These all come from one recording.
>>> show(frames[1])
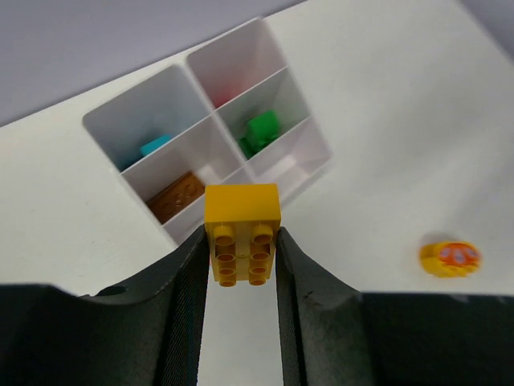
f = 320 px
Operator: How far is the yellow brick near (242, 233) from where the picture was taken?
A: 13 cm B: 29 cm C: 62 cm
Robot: A
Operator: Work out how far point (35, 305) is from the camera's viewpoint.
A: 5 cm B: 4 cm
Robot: B
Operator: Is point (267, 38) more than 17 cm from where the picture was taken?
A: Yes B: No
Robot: A
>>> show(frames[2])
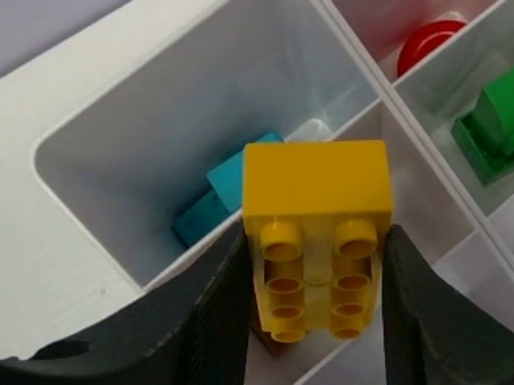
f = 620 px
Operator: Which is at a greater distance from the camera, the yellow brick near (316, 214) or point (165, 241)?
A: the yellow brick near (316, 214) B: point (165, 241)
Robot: B
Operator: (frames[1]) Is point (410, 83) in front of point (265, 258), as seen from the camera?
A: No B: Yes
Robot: A
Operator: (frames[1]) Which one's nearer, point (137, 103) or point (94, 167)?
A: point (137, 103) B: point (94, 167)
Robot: A
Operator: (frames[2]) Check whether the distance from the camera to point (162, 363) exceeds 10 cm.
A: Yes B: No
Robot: B
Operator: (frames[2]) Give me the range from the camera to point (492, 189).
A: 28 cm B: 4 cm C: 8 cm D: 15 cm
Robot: A
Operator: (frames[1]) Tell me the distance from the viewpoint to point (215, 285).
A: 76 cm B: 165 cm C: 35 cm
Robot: C
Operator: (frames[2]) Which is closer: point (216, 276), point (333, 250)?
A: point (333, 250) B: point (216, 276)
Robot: B
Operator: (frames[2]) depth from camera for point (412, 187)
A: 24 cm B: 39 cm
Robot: A
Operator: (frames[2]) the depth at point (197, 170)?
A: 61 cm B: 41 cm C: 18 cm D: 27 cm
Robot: D
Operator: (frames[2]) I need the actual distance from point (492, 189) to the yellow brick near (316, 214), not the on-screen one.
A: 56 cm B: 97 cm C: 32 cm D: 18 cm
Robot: D
